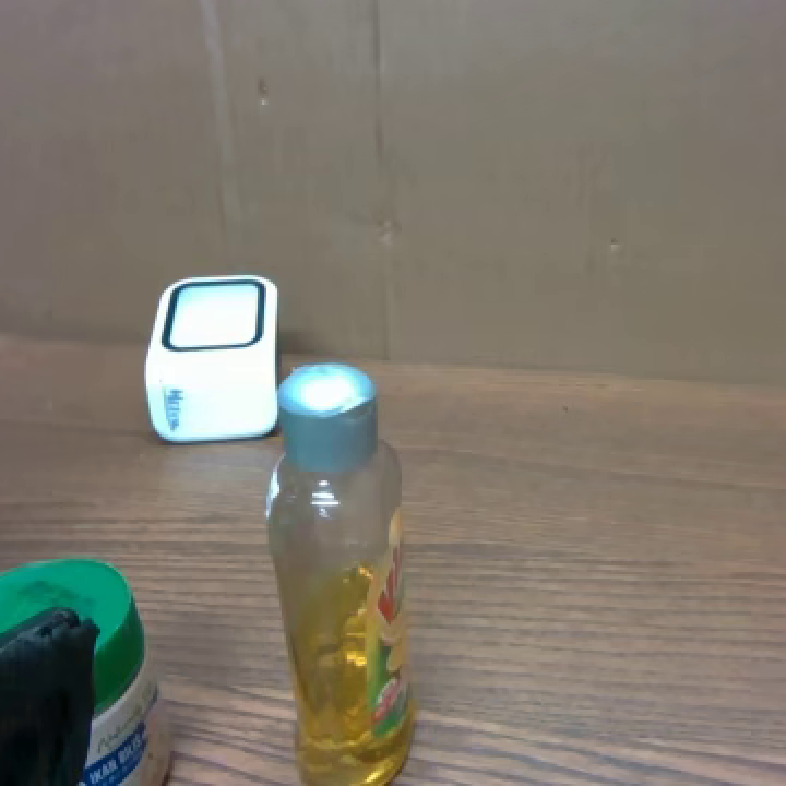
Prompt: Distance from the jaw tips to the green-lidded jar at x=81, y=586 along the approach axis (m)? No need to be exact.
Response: 0.13 metres more.

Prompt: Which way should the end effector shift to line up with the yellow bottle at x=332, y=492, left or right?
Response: It's left for the yellow bottle at x=332, y=492.

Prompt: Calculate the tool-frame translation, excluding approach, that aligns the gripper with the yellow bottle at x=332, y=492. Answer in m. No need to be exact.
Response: Go 0.04 metres left and 0.05 metres down.

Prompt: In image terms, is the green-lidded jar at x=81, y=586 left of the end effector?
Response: yes

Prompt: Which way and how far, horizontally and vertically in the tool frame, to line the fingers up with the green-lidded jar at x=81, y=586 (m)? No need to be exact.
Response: Move 0.14 metres left and 0.10 metres down.

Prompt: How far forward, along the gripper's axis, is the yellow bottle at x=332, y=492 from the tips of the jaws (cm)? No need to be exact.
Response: Estimated 12 centimetres.

